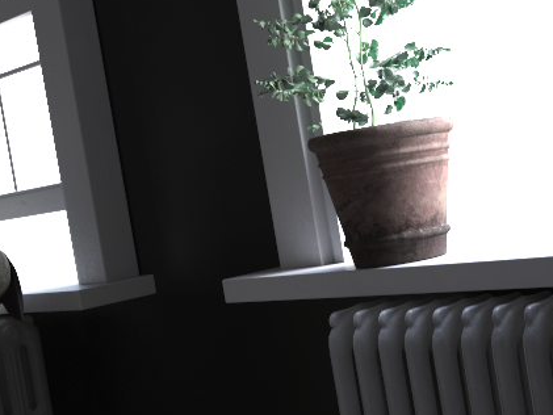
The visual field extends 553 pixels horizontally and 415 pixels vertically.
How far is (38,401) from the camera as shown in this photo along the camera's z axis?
14.6ft

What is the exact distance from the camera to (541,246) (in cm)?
269

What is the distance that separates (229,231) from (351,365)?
992mm

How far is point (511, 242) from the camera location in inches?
116

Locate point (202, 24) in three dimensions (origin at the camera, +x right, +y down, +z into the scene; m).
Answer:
(-0.23, -0.57, 3.70)

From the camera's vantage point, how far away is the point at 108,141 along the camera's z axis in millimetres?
4133

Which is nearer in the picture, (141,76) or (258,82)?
(258,82)

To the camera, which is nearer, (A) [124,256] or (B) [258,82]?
(B) [258,82]

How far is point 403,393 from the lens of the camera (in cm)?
273

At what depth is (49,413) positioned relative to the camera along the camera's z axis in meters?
4.45

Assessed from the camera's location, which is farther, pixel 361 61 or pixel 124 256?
pixel 124 256

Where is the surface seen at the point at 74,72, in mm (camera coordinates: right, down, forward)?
(-684, -458, 4070)

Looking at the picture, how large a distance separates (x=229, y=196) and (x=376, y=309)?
1.01 m

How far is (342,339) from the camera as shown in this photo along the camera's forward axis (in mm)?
2862

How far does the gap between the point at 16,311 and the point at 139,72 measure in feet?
2.98

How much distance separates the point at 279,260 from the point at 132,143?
2.67ft

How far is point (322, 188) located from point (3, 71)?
1.88m

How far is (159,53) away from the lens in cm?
390

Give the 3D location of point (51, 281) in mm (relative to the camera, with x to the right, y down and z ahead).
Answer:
(-886, 296, 4737)

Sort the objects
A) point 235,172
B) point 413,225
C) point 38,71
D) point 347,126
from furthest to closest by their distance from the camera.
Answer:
1. point 38,71
2. point 235,172
3. point 347,126
4. point 413,225

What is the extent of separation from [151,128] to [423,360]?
5.42 feet

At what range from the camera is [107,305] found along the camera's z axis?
4364mm

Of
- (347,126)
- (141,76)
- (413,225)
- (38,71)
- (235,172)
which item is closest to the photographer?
(413,225)
